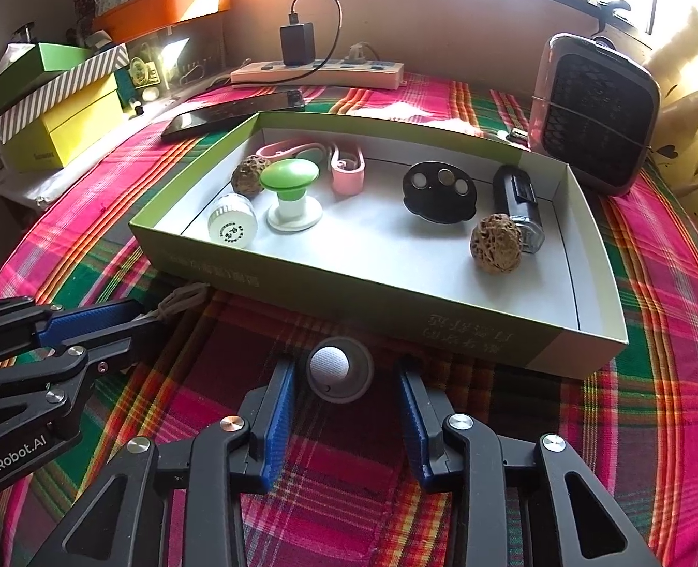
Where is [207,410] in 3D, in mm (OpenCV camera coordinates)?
(-59, 53, 116)

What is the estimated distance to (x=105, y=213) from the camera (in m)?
0.209

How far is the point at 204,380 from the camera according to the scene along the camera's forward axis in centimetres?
12.5

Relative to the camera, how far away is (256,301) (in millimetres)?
150

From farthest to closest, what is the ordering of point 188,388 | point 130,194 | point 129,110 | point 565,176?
1. point 129,110
2. point 130,194
3. point 565,176
4. point 188,388

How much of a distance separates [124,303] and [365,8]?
564mm

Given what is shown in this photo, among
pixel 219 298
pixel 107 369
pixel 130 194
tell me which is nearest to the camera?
pixel 107 369

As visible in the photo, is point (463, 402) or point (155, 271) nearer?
point (463, 402)

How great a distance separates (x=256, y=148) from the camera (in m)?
0.233

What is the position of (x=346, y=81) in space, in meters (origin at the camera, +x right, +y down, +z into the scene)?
(-0.002, -0.270, 0.365)

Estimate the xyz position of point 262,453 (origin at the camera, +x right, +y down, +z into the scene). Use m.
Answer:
(-0.021, 0.042, 0.069)

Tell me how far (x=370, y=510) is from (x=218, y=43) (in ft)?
2.365

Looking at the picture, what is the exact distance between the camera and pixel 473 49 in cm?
39.0

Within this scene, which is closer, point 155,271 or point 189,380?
point 189,380

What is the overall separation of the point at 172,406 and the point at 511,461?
129mm

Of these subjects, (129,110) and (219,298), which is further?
(129,110)

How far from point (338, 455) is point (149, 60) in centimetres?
64.4

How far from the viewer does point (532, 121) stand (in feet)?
0.747

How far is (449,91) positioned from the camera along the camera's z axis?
37.1cm

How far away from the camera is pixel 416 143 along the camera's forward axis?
20.6 centimetres

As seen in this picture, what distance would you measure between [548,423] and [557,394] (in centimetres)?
1.5

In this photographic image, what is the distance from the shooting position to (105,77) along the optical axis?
29.8 centimetres

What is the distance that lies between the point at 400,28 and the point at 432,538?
2.014ft
